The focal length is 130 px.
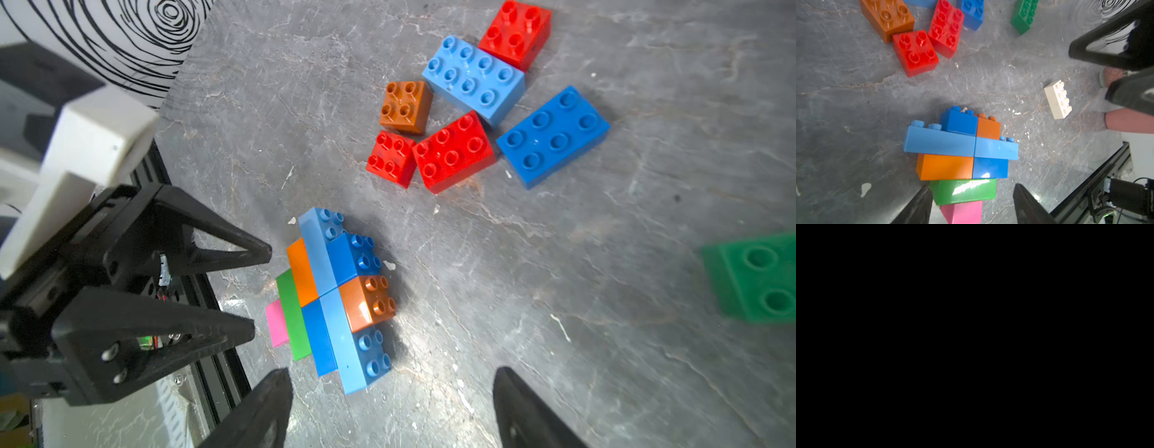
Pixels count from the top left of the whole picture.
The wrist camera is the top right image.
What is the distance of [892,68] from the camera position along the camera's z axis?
0.422 feet

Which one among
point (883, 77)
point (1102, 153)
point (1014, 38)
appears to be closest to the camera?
point (883, 77)

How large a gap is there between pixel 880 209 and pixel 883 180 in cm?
2.3

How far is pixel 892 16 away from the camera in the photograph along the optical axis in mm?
112

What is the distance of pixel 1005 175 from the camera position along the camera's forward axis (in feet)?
0.486

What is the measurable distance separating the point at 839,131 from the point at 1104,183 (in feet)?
1.719

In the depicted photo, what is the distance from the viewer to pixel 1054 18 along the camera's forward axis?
0.317 meters

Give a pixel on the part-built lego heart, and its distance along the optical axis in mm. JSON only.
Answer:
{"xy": [960, 152], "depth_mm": 124}

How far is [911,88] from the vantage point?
5.35 inches

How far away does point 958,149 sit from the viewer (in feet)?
0.402

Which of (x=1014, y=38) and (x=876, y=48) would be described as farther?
(x=1014, y=38)

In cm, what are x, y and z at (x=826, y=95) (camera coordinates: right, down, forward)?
(-11.9, -1.2, 10.2)

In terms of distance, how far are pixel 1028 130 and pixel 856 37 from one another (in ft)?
0.804

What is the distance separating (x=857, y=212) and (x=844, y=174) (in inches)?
1.22

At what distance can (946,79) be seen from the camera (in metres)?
0.158

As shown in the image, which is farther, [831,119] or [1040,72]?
[1040,72]

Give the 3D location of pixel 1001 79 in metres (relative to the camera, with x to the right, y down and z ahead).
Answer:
(0.041, -0.046, 0.206)

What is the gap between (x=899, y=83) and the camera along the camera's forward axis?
13.0cm
